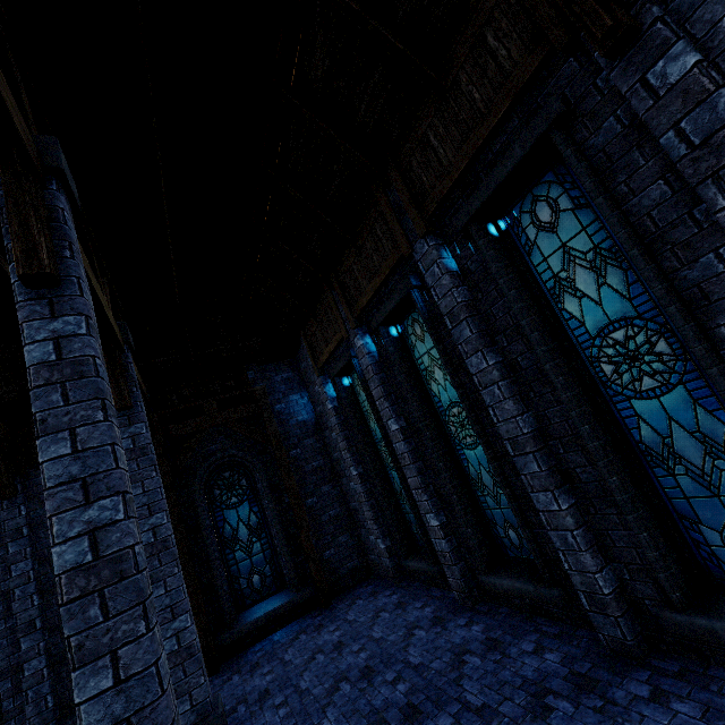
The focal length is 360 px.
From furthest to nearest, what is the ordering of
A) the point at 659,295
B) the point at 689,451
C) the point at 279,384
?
the point at 279,384 → the point at 689,451 → the point at 659,295

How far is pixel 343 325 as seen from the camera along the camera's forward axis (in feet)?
27.0

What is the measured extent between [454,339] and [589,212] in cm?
220

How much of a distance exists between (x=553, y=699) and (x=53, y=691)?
965 centimetres

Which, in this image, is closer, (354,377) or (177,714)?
(177,714)

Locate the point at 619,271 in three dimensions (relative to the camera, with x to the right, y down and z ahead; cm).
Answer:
(265, -94, 374)

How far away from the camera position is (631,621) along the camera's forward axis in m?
4.10

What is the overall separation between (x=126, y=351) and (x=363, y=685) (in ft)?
23.1

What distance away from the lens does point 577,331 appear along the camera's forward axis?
14.0ft

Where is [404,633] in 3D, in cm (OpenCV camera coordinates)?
(77, 493, 658)

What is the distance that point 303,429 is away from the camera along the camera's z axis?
11430mm

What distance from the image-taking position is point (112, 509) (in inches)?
110

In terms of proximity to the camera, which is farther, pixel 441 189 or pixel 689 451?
pixel 441 189

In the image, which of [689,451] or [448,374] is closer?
[689,451]

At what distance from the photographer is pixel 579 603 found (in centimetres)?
481

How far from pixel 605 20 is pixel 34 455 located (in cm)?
1243

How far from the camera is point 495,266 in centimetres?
462

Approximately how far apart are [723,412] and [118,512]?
5228 mm

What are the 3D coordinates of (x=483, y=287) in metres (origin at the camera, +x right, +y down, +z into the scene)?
(1.66, -1.04, 5.00)

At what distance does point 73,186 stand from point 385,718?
7464mm

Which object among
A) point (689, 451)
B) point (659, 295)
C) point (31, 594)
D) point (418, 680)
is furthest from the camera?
point (31, 594)

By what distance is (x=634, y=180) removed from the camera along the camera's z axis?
128 inches

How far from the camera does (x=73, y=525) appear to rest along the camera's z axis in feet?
8.77
